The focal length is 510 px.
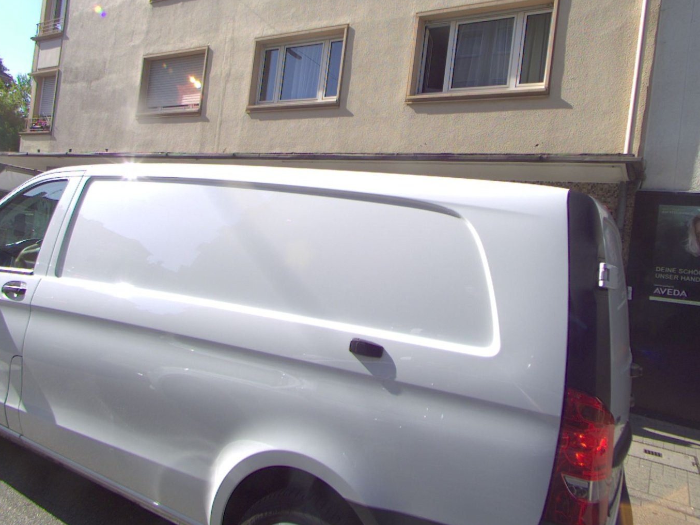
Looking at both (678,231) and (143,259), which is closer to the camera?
(143,259)

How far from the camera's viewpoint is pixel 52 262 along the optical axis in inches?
111

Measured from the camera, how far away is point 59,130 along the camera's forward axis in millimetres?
14327

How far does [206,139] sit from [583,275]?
10.7 metres

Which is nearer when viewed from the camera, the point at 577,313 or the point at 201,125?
the point at 577,313

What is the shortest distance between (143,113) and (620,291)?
514 inches

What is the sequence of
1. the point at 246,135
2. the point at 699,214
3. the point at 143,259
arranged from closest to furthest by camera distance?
the point at 143,259 < the point at 699,214 < the point at 246,135

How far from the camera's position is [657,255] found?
650 cm

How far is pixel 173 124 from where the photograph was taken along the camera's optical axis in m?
11.8

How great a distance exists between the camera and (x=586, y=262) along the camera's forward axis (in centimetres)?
149

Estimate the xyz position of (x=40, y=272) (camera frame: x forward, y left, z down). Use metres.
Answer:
(2.86, 1.72, 0.05)

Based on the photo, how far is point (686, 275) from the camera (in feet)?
20.6

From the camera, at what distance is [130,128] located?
41.5 ft

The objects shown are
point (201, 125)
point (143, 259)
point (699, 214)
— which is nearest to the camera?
point (143, 259)

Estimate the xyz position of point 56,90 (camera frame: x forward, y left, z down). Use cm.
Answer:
(1453, 829, -468)

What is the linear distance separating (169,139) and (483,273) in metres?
11.5

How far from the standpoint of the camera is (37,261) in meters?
2.86

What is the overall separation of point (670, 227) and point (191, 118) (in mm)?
9521

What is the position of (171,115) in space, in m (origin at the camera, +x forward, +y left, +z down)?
(11.83, 4.12, -3.26)

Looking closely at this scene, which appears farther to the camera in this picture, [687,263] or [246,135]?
[246,135]

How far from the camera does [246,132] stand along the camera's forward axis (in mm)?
10521

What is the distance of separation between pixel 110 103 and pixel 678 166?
12599mm

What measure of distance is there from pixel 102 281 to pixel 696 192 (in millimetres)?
6824
